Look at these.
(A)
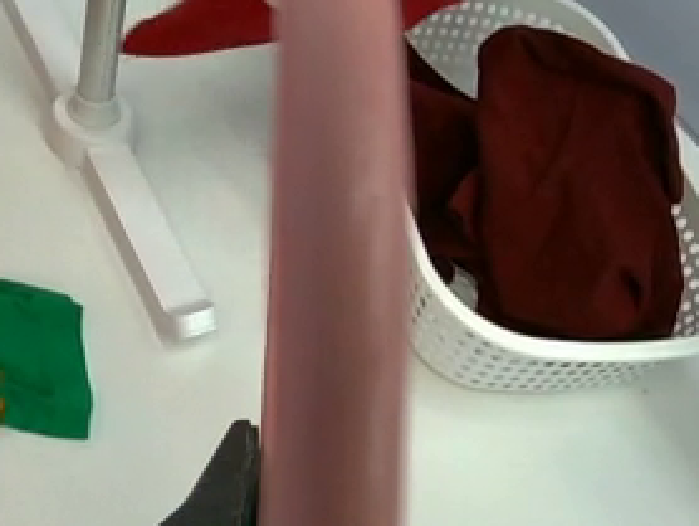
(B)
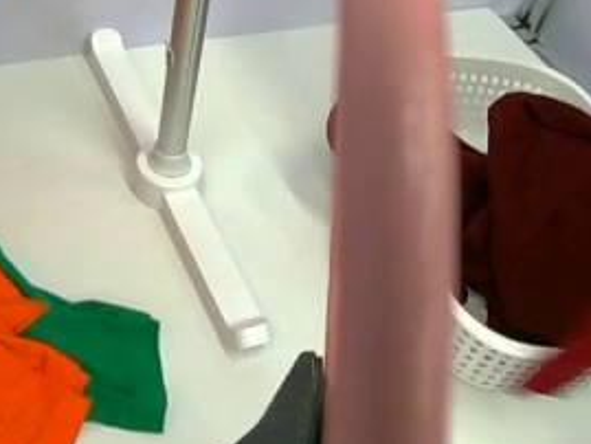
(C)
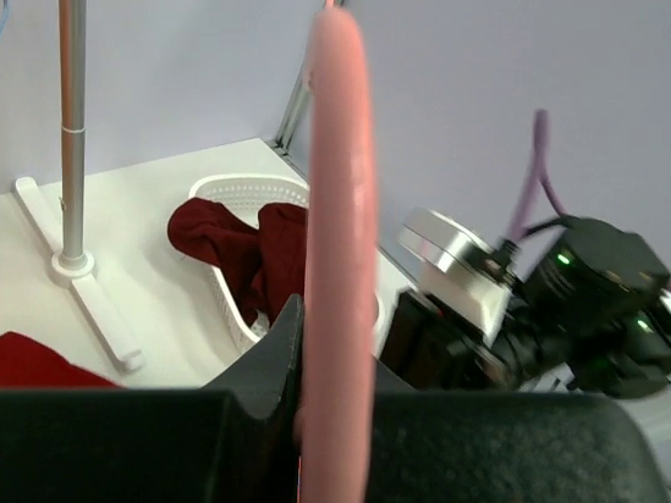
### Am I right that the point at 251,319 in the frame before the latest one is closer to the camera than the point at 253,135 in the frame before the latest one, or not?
yes

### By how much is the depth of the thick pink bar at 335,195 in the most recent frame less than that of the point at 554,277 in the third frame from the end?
573 millimeters

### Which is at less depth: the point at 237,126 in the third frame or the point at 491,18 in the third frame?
the point at 491,18 in the third frame

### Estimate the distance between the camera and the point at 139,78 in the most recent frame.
743 millimeters

